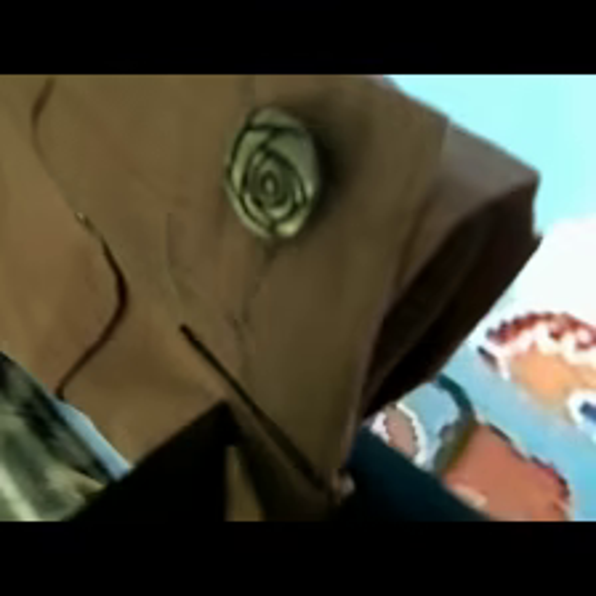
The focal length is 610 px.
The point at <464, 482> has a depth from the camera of 16.7 cm.
